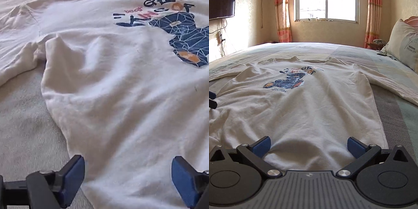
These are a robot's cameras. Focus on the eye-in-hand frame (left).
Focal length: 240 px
[INFO] the shirt at (x=146, y=86) observed depth: 0.225 m
[INFO] farther from camera (pixel (x=22, y=62) vs pixel (x=81, y=195)): Pixel (x=22, y=62)
[INFO] pixel (x=85, y=45) or pixel (x=196, y=110) nearer camera: Pixel (x=196, y=110)
